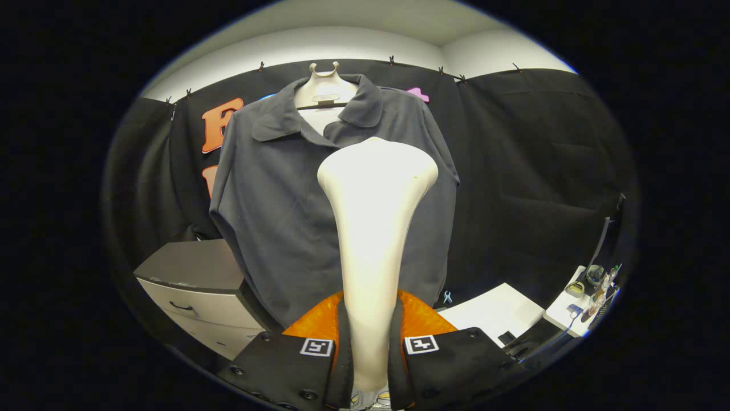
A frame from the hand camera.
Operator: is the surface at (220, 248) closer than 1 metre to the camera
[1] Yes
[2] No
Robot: 1
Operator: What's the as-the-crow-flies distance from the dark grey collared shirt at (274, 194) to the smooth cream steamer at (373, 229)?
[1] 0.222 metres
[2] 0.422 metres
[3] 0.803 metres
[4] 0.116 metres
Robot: 1
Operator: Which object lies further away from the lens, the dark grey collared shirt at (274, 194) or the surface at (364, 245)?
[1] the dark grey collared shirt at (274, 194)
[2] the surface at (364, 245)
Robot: 1
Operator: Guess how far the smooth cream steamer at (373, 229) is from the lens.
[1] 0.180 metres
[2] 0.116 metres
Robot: 2
